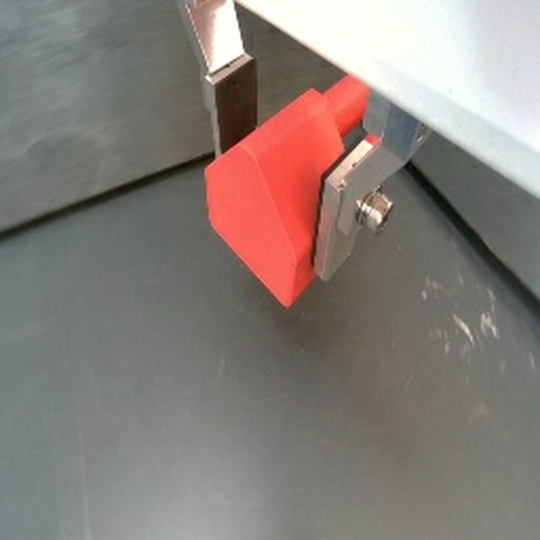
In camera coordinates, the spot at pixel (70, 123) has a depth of 23.1 centimeters.
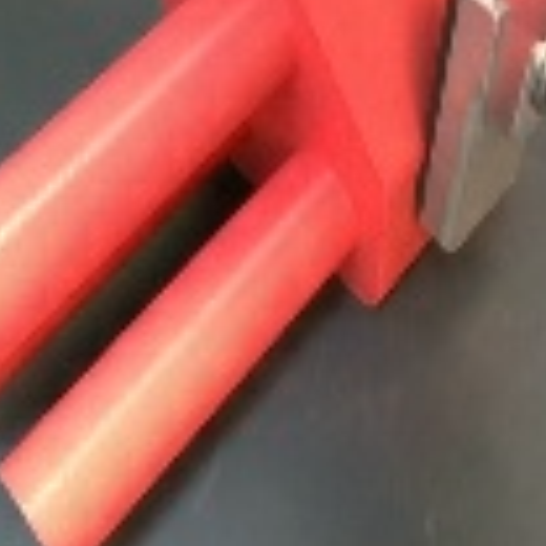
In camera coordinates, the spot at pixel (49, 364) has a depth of 14.6 centimeters.
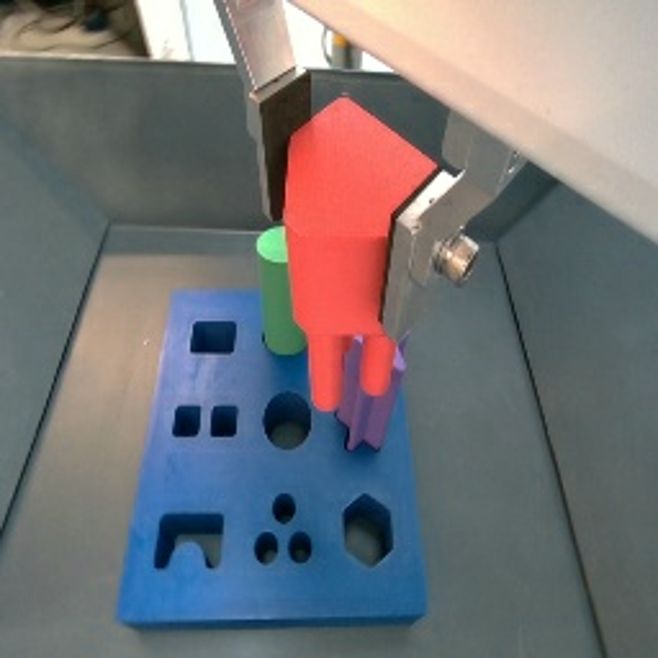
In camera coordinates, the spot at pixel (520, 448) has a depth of 40.7 centimeters.
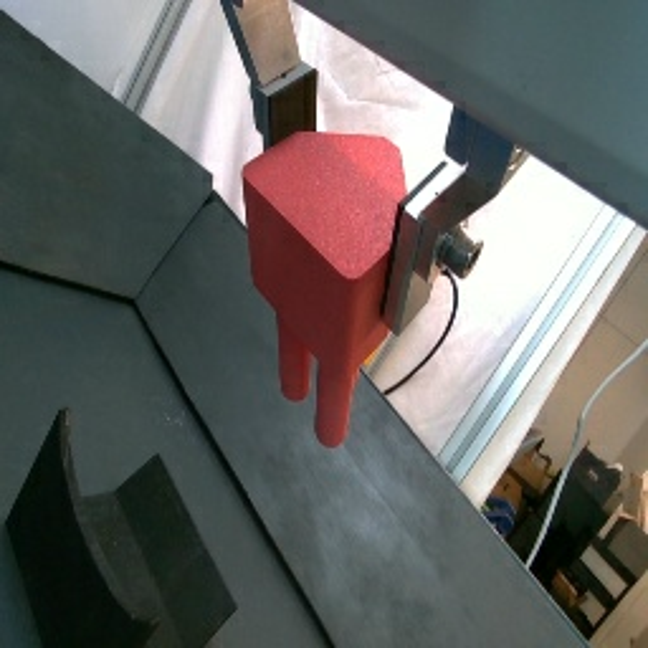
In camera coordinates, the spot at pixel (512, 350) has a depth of 51.6 centimeters.
